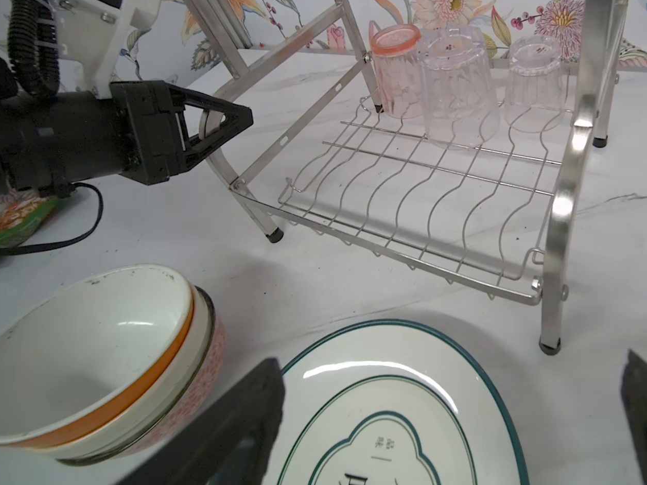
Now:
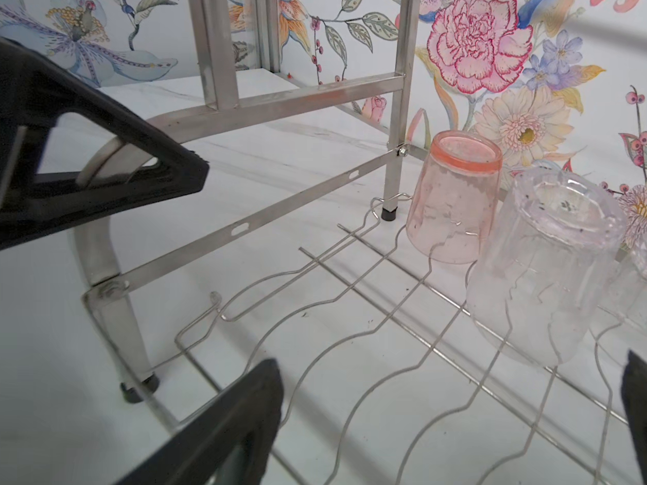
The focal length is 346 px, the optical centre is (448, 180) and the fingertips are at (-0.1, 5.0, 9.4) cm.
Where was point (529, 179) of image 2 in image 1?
[427, 41]
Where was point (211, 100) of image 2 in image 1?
[234, 73]
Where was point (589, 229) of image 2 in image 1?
[458, 54]
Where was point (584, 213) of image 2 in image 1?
[459, 46]
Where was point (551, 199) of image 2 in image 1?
[438, 48]
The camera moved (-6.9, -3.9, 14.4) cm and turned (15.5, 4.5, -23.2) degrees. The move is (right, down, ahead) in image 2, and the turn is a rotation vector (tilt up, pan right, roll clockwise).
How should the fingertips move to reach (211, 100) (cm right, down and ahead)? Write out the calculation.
Same point in image 1: (234, 73)
Lens distortion: small, but non-square pixels can throw off triangulation
Depth ≈ 18.6 cm
Right of the camera ≈ -12.7 cm
Down from the camera ≈ -4.0 cm
Offset = (right, down, depth) - fingertips = (-12.7, -4.0, 18.6) - (-0.1, 5.0, 9.4) = (-12.6, -9.0, 9.2) cm
Between the fingers? no
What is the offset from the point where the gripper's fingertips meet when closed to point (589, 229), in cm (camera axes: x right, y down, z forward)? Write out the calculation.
Same point in image 1: (458, 54)
Lens distortion: small
Corrected for the turn = (458, 54) rotated by (-15.5, -4.5, 23.2) degrees = (459, 158)
Parallax in x = 459 - 589 = -130 px
Pixels from centre = 459 - 448 = 11 px
Depth = (focal length × move right - pixels from centre × move ahead) / parallax = (346 × (-6.9) - 11 × 14.4) / (-130) = (-2387.4 - 158.4) / (-130) = -2545.8 / (-130) = 19.6 cm
Right of the camera ≈ 8.0 cm
Down from the camera ≈ 2.6 cm
Offset = (right, down, depth) - fingertips = (8.0, 2.6, 19.6) - (-0.1, 5.0, 9.4) = (8.1, -2.4, 10.2) cm
Between the fingers? no
